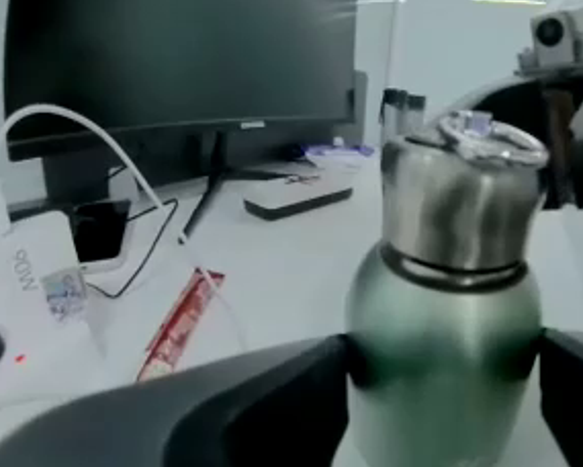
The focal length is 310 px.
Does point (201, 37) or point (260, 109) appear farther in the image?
point (260, 109)

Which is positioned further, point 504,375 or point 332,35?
point 332,35

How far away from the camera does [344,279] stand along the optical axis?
0.899 feet

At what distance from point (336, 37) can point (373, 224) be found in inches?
16.74

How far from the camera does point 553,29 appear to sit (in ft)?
0.34

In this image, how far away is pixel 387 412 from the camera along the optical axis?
0.08 m

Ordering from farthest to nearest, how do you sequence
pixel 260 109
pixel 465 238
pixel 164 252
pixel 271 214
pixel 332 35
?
pixel 332 35, pixel 260 109, pixel 271 214, pixel 164 252, pixel 465 238

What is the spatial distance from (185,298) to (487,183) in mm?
230

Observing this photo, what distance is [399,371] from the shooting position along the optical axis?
0.242 ft

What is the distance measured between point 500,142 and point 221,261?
0.29 metres

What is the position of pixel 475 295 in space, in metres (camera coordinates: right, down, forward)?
(0.041, 0.016, 0.062)

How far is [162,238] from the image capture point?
370 millimetres

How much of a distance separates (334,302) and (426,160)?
7.66 inches

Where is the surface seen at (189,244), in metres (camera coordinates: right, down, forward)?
(-0.108, 0.013, 0.351)

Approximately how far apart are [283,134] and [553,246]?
57.7cm

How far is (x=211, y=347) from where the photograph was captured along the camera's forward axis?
0.688ft

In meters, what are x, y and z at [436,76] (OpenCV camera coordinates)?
(0.469, -0.554, 0.907)

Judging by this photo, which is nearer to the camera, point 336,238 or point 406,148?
point 406,148

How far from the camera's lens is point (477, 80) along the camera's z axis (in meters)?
0.81

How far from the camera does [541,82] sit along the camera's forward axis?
11.4 centimetres

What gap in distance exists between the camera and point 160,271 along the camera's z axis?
0.31 metres

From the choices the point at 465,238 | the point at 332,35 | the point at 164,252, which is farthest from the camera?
the point at 332,35

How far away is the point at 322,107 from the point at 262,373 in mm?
595
